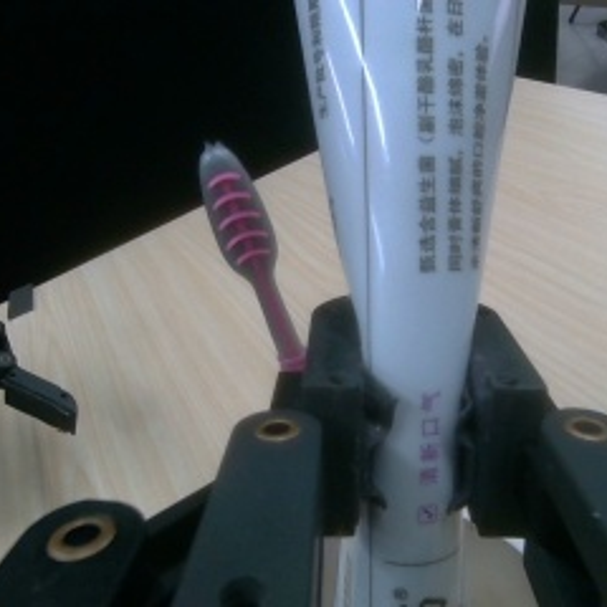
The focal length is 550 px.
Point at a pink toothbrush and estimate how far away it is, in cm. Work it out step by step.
Position in the image: (244, 228)
Opposite edges: (232, 266), (277, 249)
Span in pixels = √((277 − 232)² + (266 − 249)²) = 48 px
Physical span ≈ 1.1 cm
Distance = focal length × physical span / span in pixels = 550 × 1.1 / 48 = 12.6 cm
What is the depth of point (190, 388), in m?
0.337
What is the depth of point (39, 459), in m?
0.321
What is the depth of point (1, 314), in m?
0.453
